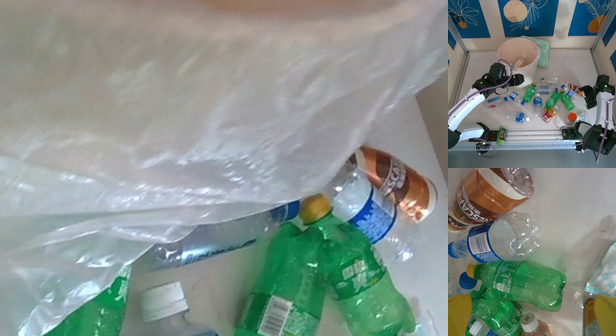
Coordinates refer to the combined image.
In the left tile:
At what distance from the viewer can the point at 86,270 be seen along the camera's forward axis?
4.46 inches

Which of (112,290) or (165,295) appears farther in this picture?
(165,295)

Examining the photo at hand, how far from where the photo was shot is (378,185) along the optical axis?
0.486 meters

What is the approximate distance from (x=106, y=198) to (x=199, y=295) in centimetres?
30.6

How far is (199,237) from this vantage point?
32.8 centimetres

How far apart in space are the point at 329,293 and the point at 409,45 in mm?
397

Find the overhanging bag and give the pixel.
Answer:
(142, 119)

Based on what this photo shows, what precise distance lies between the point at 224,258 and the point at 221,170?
32.1cm

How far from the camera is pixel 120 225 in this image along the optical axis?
115mm

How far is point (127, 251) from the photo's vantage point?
12.4 centimetres

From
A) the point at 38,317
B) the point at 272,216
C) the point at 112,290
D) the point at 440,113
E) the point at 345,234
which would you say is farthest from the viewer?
the point at 440,113

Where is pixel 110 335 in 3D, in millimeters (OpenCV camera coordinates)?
(-68, 100, 277)

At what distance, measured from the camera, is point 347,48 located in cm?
6.9

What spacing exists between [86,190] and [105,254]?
4.0 cm

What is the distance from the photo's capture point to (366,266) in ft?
1.402

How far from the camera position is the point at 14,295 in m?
0.097

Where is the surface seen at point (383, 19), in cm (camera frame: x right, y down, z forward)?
(2.4, -2.2, 7.2)

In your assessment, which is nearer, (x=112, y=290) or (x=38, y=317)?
(x=38, y=317)
